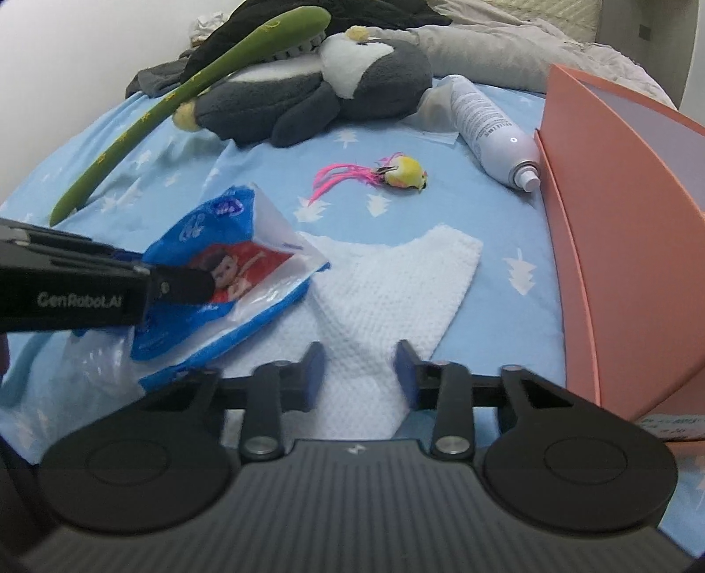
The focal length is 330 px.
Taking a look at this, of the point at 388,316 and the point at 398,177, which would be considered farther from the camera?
the point at 398,177

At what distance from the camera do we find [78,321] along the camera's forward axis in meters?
0.08

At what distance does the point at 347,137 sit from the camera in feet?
1.15

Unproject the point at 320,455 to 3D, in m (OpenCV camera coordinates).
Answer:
(-0.007, 0.034, 0.053)

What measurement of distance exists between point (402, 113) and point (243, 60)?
0.668 feet

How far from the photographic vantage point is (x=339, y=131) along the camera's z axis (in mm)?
361

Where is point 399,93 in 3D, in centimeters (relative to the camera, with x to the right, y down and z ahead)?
(4.7, -20.6, 33.5)

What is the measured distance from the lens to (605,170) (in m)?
0.14

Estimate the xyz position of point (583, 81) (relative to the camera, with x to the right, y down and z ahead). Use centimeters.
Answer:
(24.3, -20.7, 24.6)

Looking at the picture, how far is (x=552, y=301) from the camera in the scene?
192 mm

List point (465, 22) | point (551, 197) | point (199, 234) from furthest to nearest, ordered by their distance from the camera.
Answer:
point (465, 22) → point (551, 197) → point (199, 234)

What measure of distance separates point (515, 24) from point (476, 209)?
99.0cm

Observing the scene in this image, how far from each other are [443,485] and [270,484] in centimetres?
2.9

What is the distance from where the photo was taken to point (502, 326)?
182 millimetres

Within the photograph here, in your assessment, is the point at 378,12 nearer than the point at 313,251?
No

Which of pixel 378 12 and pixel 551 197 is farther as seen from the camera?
pixel 378 12

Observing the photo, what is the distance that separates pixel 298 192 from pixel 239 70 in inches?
7.63

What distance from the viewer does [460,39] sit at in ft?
1.52

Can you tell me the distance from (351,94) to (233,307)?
0.28 metres

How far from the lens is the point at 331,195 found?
0.28 m

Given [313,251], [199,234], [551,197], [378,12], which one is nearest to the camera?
[199,234]

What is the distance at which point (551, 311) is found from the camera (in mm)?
187

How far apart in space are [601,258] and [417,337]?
0.11m
